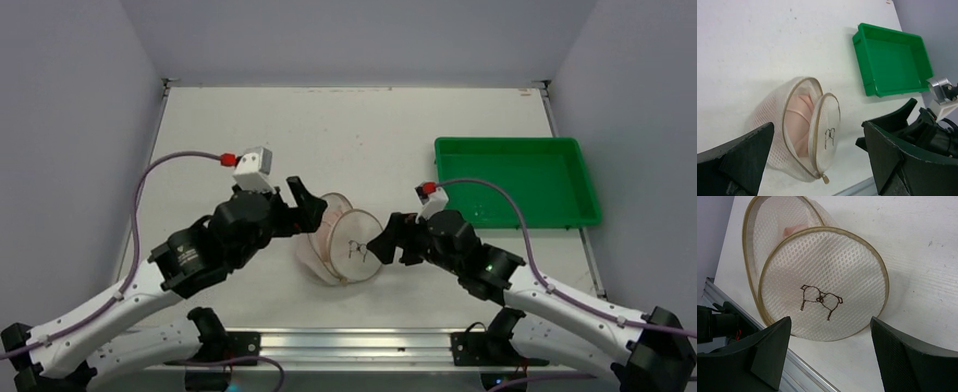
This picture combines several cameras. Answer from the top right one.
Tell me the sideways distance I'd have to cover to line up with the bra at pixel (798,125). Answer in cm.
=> 4.5 centimetres to the left, approximately.
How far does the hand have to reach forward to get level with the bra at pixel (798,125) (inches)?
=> 2.5 inches along the approach axis.
